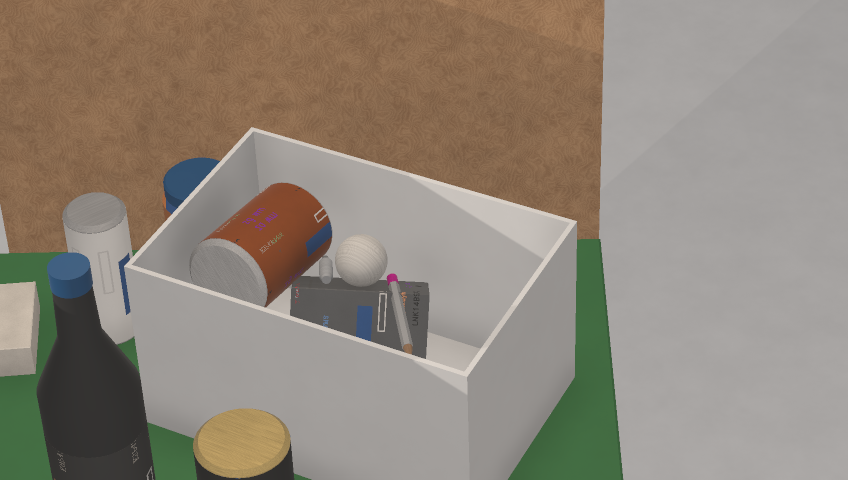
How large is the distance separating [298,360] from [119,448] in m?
0.171

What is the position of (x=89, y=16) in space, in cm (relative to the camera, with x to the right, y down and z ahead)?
(-30.6, -20.5, 212.3)

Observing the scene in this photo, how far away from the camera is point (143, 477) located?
68.03 inches

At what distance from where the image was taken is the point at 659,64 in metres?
3.746

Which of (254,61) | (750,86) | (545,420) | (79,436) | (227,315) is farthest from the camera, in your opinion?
(750,86)

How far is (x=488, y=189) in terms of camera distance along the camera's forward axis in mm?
2253

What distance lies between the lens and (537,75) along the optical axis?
2.166 m

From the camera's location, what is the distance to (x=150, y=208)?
2.267 meters

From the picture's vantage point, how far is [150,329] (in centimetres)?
185.3

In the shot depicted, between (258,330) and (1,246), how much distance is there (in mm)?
1724

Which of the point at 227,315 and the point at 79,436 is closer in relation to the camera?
the point at 79,436

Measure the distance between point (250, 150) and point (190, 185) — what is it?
61 mm

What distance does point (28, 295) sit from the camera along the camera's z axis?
2.009 metres

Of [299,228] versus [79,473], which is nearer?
[79,473]

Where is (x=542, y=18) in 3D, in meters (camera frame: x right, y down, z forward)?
(0.109, -0.203, 2.125)

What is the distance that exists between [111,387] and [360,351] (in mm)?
197

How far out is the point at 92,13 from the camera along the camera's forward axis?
2.121 meters
